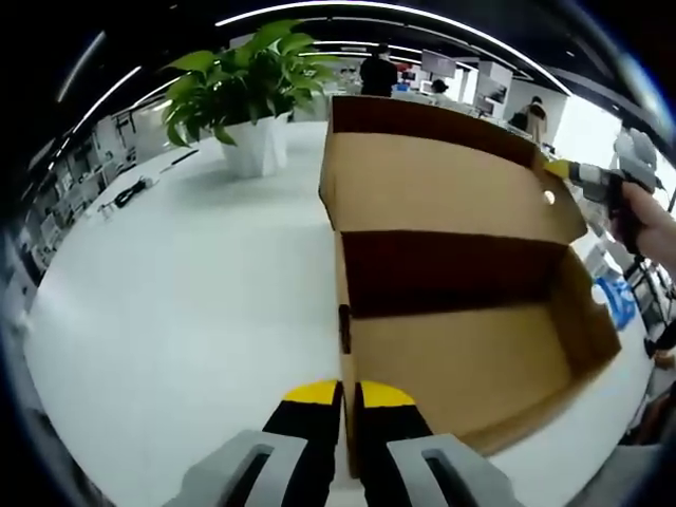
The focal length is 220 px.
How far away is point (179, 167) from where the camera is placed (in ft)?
1.616

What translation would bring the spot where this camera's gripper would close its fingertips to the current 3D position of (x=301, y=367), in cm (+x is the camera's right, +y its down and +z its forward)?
(-3.9, 3.2, 5.8)

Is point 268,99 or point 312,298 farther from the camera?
point 268,99

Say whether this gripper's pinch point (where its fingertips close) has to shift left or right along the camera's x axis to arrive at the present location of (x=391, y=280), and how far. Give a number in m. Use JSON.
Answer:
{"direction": "right", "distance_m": 0.040}

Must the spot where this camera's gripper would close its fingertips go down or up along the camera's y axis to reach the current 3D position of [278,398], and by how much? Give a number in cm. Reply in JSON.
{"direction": "down", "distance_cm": 5.6}

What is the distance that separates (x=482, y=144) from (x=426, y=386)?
11.28 inches

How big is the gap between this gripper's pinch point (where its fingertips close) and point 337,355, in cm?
7.1

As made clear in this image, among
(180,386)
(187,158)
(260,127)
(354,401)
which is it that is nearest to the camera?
(354,401)

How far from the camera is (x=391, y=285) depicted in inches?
7.82

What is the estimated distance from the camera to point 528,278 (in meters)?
0.219

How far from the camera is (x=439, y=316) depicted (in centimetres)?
20.0

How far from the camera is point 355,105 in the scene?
179mm

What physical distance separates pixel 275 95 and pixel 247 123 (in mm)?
70

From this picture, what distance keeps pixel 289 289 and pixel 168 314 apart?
0.159 metres

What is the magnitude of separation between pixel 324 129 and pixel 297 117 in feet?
7.977

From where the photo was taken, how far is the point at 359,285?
19.5 cm

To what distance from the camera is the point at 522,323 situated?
195 millimetres

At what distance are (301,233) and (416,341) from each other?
200 mm

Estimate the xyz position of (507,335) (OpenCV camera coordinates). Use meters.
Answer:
(0.168, 0.065, 0.187)

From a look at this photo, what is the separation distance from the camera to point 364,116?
189mm

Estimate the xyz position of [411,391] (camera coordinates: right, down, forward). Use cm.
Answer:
(5.0, 9.4, 15.6)

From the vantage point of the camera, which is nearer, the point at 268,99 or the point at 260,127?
the point at 268,99

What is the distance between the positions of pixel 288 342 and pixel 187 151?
2.882 ft

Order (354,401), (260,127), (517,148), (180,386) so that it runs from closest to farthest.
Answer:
1. (354,401)
2. (180,386)
3. (517,148)
4. (260,127)

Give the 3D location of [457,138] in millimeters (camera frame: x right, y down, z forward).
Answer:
(133, -165, 212)

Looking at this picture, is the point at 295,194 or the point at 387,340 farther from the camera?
the point at 295,194

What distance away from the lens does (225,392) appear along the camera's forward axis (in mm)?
158
